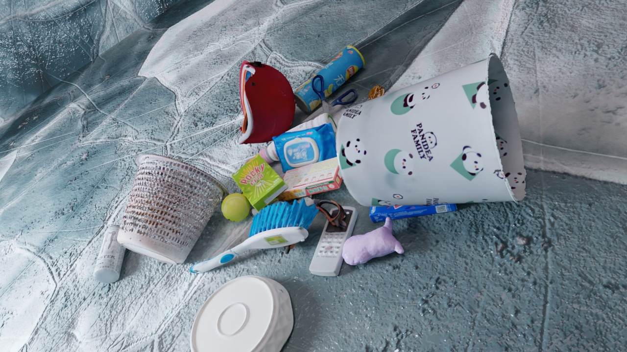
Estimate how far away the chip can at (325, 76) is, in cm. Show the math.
Opposite edges: (297, 106), (359, 51)
Real span parallel to the image plane ~ 22.3 cm
Apparent span = sqrt((359 - 297)**2 + (106 - 51)**2) = 83 px
Focal length ~ 450 px
Distance = focal length * real span / apparent span = 450 * 22.3 / 83 = 120.9 cm
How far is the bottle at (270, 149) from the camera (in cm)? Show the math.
Opposite edges: (261, 156), (332, 119)
Real span parallel to the image plane ~ 19.5 cm
Apparent span = sqrt((332 - 261)**2 + (156 - 119)**2) = 80 px
Distance = focal length * real span / apparent span = 450 * 19.5 / 80 = 109.7 cm
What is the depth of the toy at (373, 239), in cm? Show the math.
Opposite edges: (342, 257), (393, 236)
Real span parallel to the image plane ~ 9.8 cm
Apparent span = sqrt((393 - 342)**2 + (257 - 236)**2) = 55 px
Distance = focal length * real span / apparent span = 450 * 9.8 / 55 = 80.2 cm
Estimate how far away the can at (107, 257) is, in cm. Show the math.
Opposite edges: (118, 225), (104, 283)
Real span parallel to the image plane ~ 14.7 cm
Apparent span = sqrt((118 - 104)**2 + (283 - 225)**2) = 60 px
Distance = focal length * real span / apparent span = 450 * 14.7 / 60 = 110.2 cm
